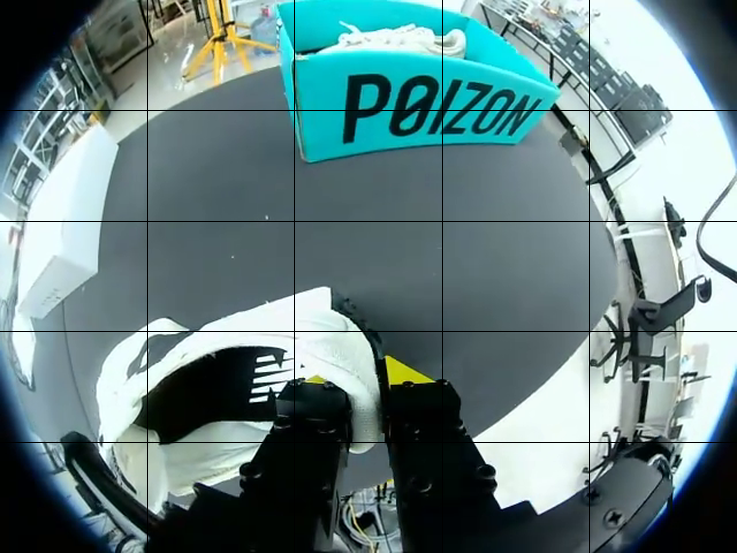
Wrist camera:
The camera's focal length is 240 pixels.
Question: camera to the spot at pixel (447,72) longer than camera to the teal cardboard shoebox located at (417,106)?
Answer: no

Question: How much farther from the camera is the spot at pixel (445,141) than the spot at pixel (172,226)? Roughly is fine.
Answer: 8 cm

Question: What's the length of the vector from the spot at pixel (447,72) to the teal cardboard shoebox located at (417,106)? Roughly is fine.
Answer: 6 cm

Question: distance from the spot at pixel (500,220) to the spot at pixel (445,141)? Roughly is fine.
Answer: 15 cm

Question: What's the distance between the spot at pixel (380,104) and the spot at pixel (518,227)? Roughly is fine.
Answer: 26 cm

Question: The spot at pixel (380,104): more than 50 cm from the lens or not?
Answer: no

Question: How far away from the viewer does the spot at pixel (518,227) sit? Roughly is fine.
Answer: 32 cm

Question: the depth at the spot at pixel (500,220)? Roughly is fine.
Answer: 32 cm

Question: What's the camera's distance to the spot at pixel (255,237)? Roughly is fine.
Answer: 26 cm

